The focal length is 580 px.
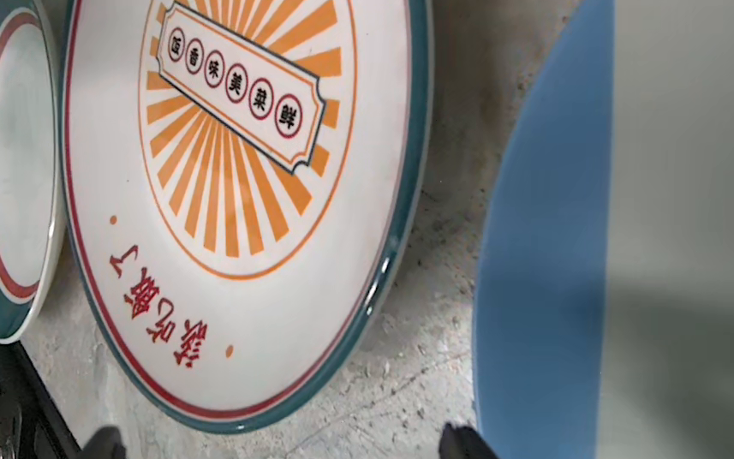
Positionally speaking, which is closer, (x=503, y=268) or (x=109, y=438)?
(x=109, y=438)

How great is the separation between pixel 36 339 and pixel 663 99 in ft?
1.169

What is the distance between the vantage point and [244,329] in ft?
0.614

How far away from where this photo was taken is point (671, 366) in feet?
0.390

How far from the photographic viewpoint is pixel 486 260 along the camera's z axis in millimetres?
131

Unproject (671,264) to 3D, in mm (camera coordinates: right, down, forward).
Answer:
(53, 4, 116)

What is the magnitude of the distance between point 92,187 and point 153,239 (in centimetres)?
4.3

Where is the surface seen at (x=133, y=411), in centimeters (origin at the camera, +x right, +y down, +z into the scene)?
(-10.7, 7.6, 26.4)

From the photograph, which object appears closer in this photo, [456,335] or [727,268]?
[727,268]

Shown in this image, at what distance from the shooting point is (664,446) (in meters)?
0.121

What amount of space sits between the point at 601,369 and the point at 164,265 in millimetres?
158

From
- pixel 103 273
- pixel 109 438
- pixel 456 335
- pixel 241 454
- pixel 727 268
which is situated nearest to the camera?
pixel 109 438

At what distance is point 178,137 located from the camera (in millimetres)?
216

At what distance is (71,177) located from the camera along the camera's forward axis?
0.246m

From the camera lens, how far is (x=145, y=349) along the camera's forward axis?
0.212m

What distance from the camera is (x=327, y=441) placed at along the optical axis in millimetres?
180

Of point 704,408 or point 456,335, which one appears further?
point 456,335

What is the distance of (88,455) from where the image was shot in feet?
0.282

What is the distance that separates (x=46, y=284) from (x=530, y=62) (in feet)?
0.825

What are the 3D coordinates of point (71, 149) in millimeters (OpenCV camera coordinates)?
(-135, -34, 245)

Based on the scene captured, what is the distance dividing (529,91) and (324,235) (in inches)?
2.61

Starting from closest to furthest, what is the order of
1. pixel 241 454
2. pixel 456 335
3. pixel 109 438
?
pixel 109 438
pixel 456 335
pixel 241 454
